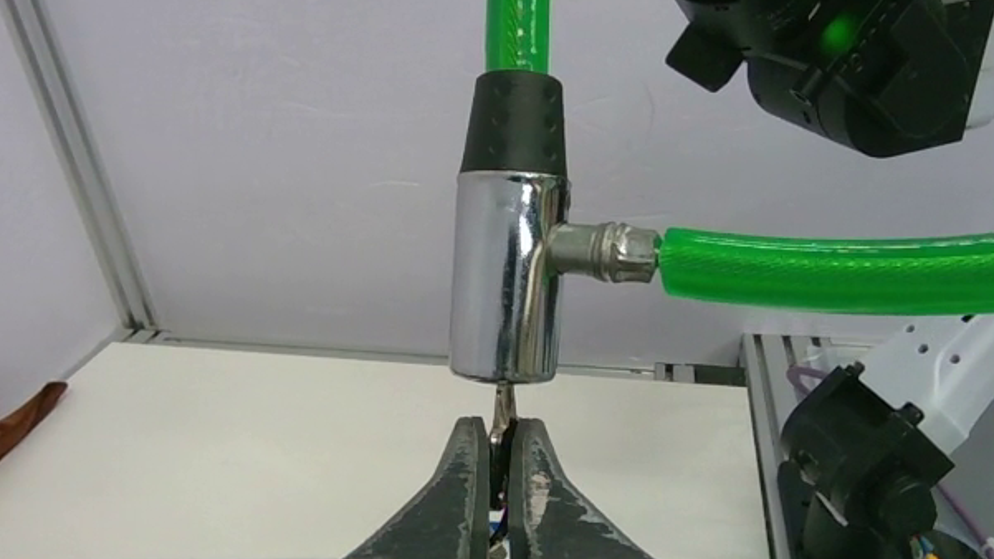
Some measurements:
Depth estimate for the silver ferrule near (x=510, y=209), please. (in cm) Reply in plain English.

Looks like 12.7 cm.

What is the true length of the silver ferrule near (x=510, y=209), not its size in pixels? (in cm) Reply in plain English.

I'd guess 3.8 cm.

The silver ferrule near (x=510, y=209): how wide? (in cm) Reply in plain English.

1.9 cm

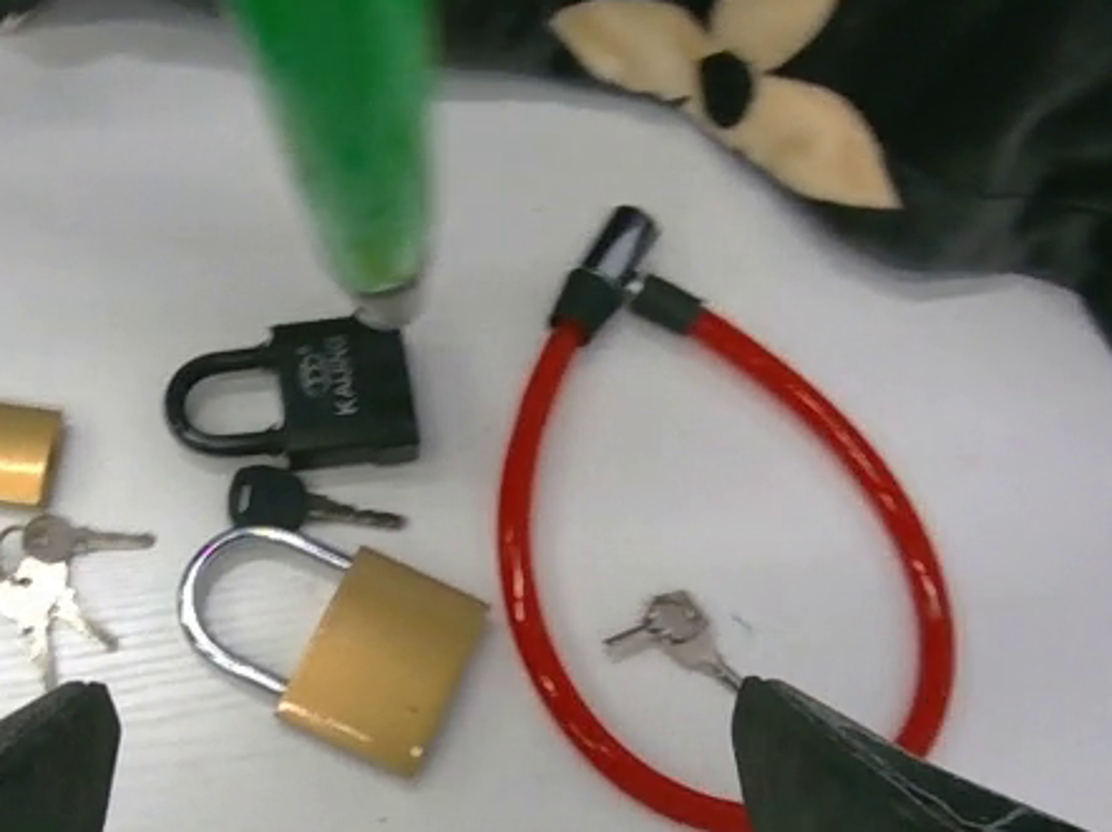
Depth estimate for the thin metal key near (x=672, y=627), please. (in cm) Reply in plain English.

Looks like 39.6 cm.

What is the true length of the black padlock near (x=340, y=363), not its size in pixels? (in cm) Reply in plain English.

I'd guess 8.8 cm.

The black padlock near (x=340, y=363): how wide? (in cm) Reply in plain English.

5.3 cm

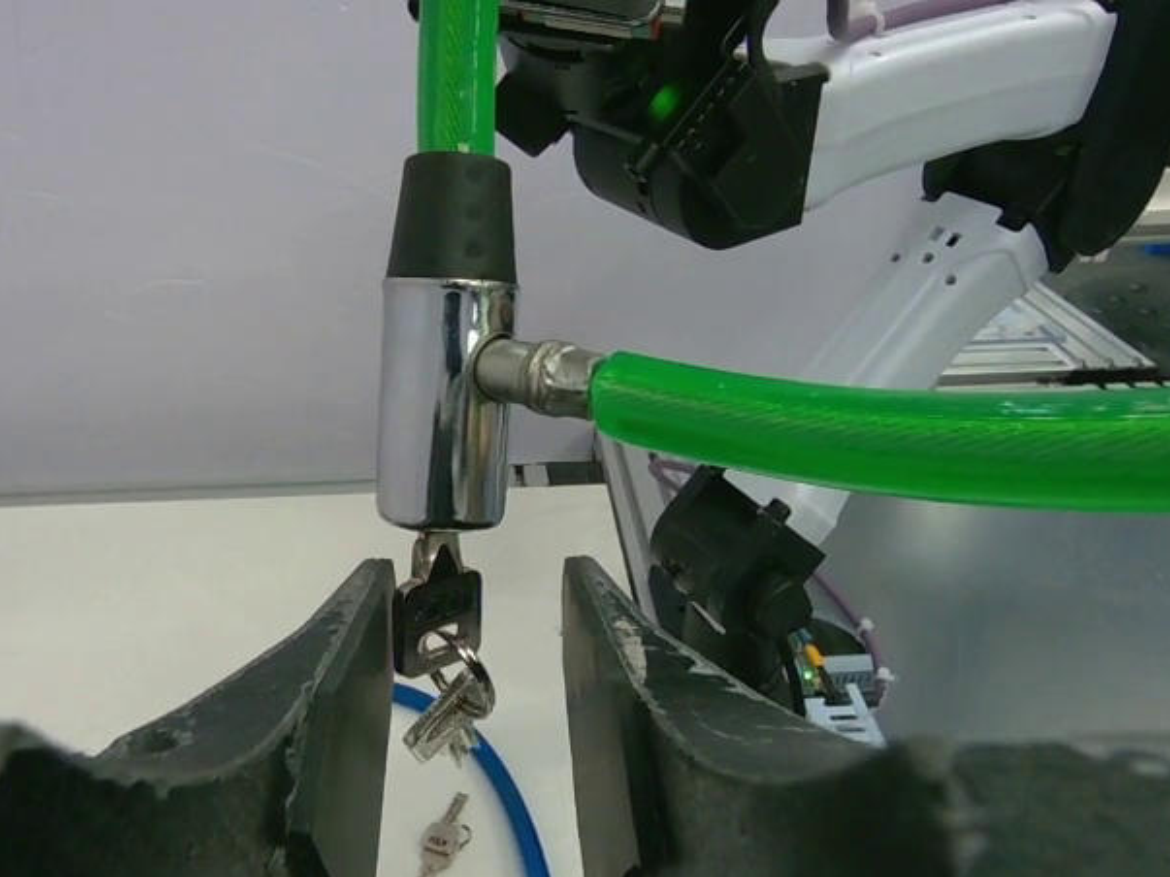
Depth estimate for the silver ferrule near (x=439, y=454), please. (in cm) Reply in plain English.

Looks like 12.8 cm.

